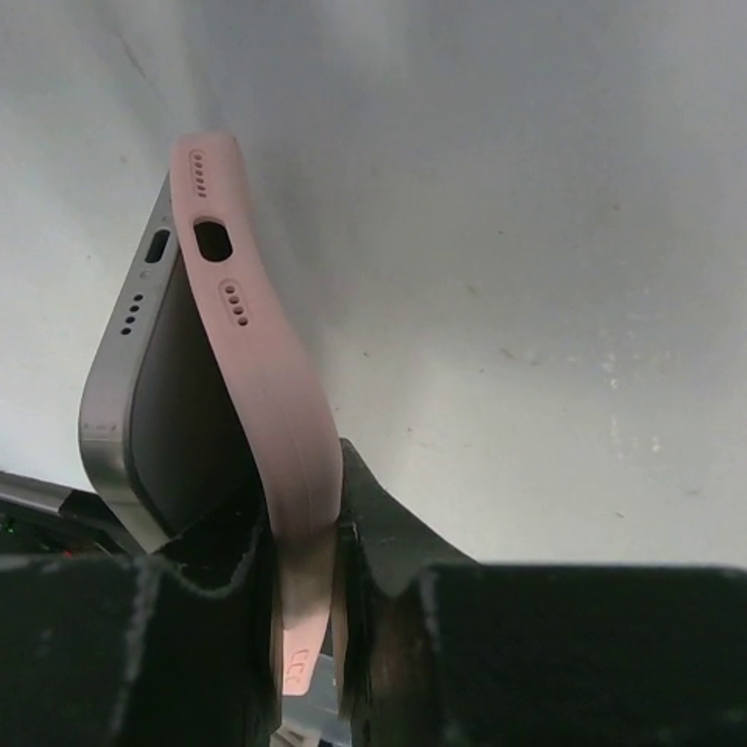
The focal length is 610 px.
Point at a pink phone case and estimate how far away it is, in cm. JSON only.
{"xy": [274, 388], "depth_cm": 8.3}
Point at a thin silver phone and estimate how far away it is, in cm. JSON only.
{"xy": [164, 450], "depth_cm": 10.7}
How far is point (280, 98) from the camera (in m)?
0.12
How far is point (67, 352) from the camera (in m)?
0.25
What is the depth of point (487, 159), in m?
0.12
